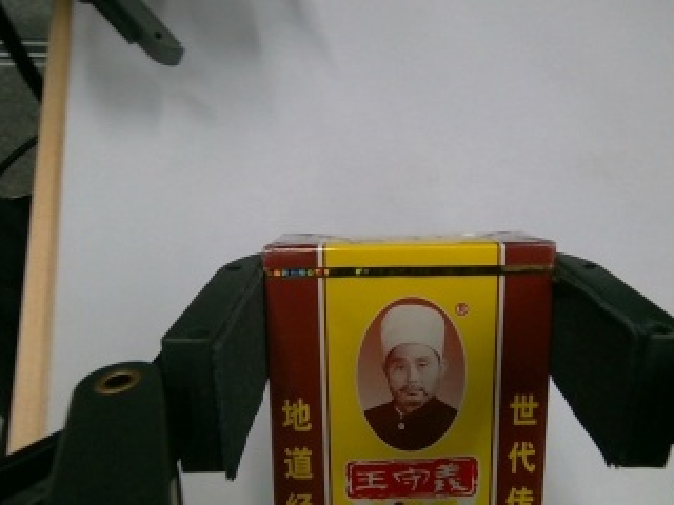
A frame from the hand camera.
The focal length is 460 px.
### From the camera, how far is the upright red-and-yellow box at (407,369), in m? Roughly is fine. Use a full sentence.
The camera is separated from the upright red-and-yellow box at (407,369) by 0.09 m.

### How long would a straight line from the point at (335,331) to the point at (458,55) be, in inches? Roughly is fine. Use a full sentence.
Measured point to point, the point at (335,331) and the point at (458,55) are 11 in apart.

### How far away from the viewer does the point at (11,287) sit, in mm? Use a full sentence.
Along the camera's viewing axis, the point at (11,287) is 246 mm out.

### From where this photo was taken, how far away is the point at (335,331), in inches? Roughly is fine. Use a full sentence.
Looking through the camera, the point at (335,331) is about 3 in away.

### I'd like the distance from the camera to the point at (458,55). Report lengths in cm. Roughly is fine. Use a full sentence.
In camera coordinates, the point at (458,55) has a depth of 31 cm.

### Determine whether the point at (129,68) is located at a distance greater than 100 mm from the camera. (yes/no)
Yes

